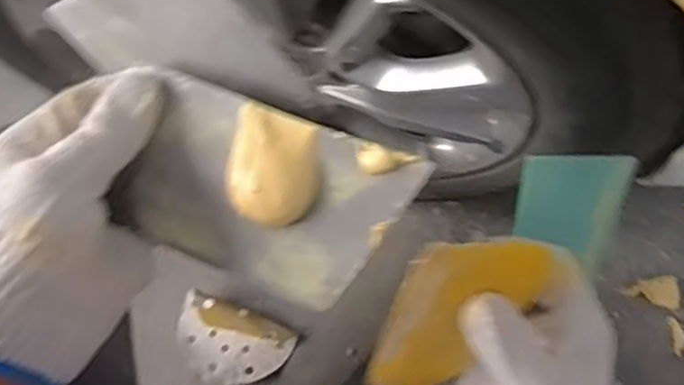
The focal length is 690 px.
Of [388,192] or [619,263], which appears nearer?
[388,192]

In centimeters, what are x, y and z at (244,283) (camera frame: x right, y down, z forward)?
(-11.5, 11.0, 89.2)

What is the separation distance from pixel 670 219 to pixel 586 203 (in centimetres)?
27.6

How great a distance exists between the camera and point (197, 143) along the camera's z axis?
31.2cm

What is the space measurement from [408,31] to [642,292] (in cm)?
49.3

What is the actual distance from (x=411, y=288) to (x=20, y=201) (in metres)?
0.15

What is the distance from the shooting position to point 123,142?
308 mm

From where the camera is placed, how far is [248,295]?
0.90m

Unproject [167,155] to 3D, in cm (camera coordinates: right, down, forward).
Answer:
(-7.5, -1.7, 31.9)

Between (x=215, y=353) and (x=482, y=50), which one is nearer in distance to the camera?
(x=482, y=50)

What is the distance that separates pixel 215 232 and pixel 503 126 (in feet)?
1.38

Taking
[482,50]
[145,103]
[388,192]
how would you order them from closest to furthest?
[388,192] < [145,103] < [482,50]

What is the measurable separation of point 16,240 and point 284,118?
10.8 centimetres

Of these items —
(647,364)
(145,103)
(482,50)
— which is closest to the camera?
(145,103)

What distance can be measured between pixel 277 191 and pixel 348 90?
0.41m

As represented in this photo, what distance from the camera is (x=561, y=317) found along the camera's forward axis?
0.32 meters

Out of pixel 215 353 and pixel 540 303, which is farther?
pixel 215 353

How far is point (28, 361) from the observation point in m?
0.30

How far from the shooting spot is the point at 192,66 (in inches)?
13.06

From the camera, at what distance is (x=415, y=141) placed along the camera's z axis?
2.537 ft

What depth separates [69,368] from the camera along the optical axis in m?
0.32

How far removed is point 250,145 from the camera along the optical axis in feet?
0.96

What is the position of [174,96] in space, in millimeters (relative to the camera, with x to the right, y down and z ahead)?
(-72, -43, 314)
